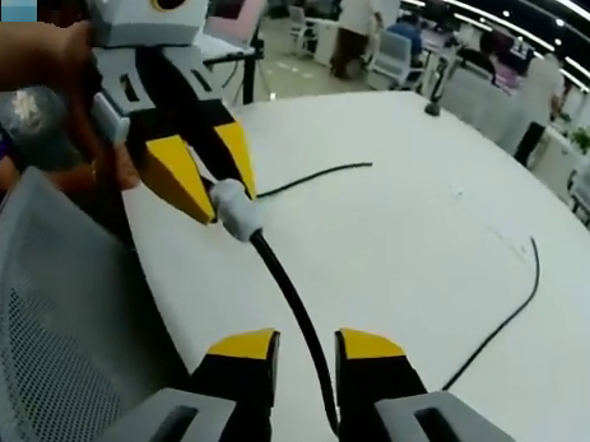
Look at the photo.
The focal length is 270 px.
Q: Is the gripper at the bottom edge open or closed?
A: Open
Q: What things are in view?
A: A white table, black cables, a grey piece on a cable, grippers with yellow tips, a grey mesh chair, and people and chairs in an office behind.
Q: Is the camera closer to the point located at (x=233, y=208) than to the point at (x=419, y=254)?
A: yes
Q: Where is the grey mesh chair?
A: Next to the white table
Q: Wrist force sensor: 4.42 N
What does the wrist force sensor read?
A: The wrist force sensor reads 4.42 N.
